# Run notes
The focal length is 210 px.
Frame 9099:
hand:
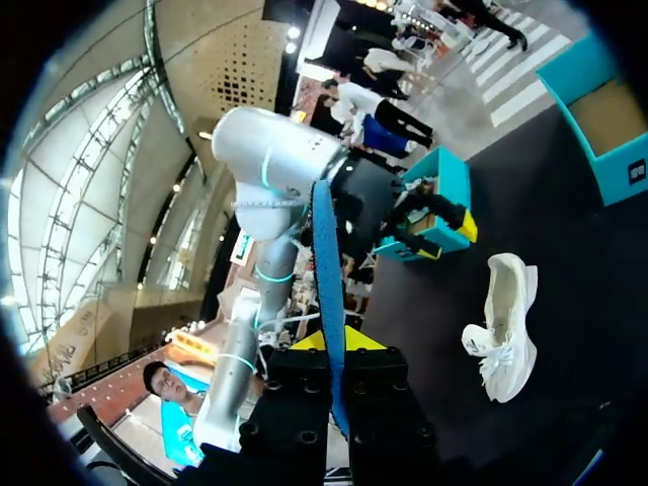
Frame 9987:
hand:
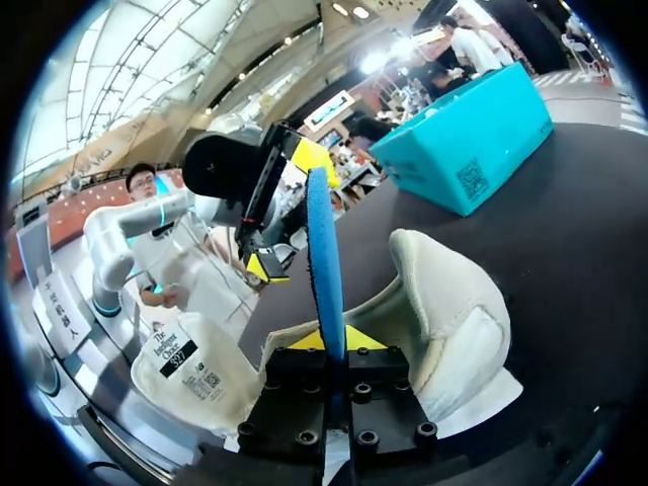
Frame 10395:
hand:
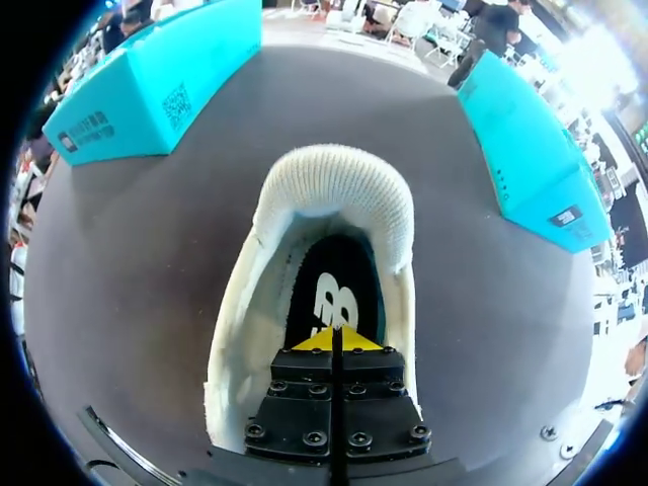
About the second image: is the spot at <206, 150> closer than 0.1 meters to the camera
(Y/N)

N

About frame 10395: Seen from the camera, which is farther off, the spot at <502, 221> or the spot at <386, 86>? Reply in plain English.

Of the spot at <502, 221> and the spot at <386, 86>, the one sitting further away is the spot at <386, 86>.

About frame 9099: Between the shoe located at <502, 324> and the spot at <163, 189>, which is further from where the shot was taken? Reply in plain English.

Ranking the spot at <163, 189> and the shoe located at <502, 324> by depth, the farther comes out as the spot at <163, 189>.

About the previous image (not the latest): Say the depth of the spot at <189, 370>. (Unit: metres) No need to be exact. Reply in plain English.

The photo places the spot at <189, 370> at a depth of 0.1 meters.

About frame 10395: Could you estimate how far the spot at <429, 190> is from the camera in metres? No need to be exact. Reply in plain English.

The depth of the spot at <429, 190> is 0.2 meters.

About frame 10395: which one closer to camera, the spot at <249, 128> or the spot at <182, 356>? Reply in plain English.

Of the spot at <249, 128> and the spot at <182, 356>, the camera is closer to the spot at <182, 356>.

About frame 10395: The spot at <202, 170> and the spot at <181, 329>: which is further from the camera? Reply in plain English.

For the spot at <202, 170> versus the spot at <181, 329>, the deeper object is the spot at <202, 170>.

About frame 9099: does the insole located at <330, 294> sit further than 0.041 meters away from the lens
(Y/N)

Y

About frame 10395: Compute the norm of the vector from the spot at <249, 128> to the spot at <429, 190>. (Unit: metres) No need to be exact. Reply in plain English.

The spot at <429, 190> lies at a distance from the spot at <249, 128> of about 0.2 meters.

